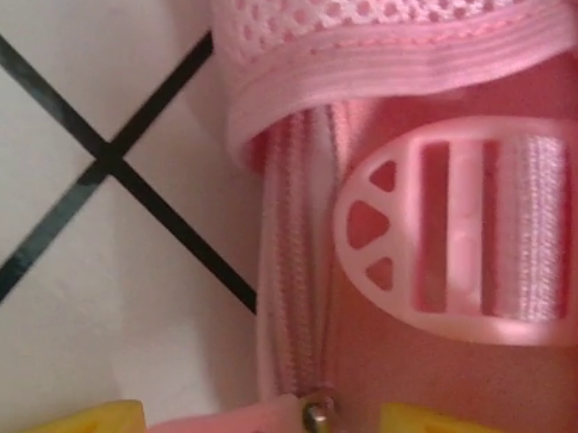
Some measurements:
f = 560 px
**I'd like the distance from the camera to the pink strap buckle at (x=469, y=230). A rough figure will do.**
approximately 9 cm

**What's the depth of the surface at (x=296, y=124) in this frame? A rough figure will do.**
approximately 10 cm

**Range to the surface at (x=319, y=66)? A rough figure will do.**
approximately 9 cm

**How far is the pink strap buckle at (x=469, y=230) located from the surface at (x=244, y=108)? A rough figure will do.**
approximately 4 cm

